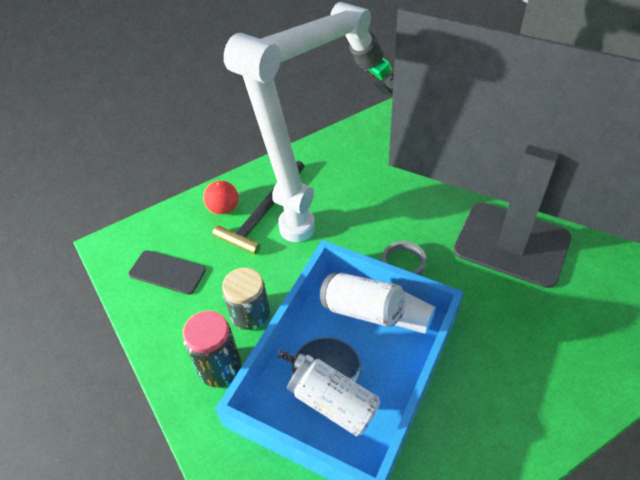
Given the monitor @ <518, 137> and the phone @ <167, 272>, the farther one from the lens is the phone.
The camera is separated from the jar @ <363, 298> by 105 cm.
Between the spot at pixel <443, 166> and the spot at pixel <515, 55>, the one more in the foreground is the spot at pixel <515, 55>.
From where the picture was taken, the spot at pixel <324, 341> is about 111 cm away.
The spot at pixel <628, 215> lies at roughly 108 cm from the camera.
